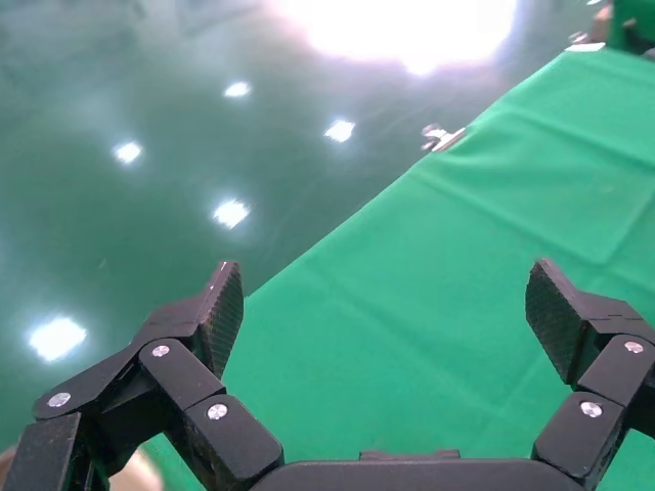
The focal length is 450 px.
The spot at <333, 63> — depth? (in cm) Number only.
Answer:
95.5
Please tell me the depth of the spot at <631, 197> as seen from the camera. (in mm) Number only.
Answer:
662
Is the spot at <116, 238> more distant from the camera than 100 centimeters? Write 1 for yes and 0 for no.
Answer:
0
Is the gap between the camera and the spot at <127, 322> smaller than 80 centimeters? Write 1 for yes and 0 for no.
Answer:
1
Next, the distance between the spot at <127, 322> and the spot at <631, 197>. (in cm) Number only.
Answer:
75.2
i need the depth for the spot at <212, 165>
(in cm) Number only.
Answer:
76.1
